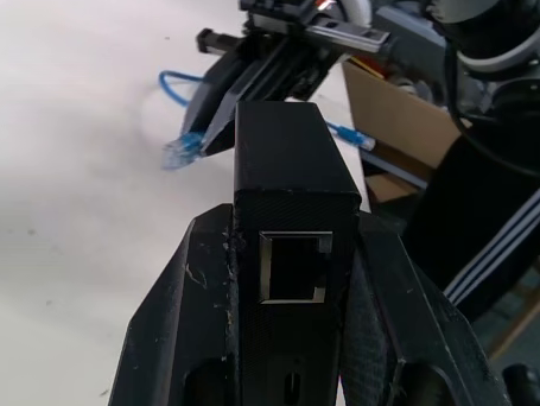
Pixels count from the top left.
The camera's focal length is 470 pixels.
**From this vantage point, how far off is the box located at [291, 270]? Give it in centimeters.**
7.9

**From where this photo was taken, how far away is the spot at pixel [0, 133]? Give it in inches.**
10.5

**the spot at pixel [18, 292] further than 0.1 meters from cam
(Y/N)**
Y

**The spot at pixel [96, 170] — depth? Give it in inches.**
11.1

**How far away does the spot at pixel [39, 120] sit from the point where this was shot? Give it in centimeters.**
29.1

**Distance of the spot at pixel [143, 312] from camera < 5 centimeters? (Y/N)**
N

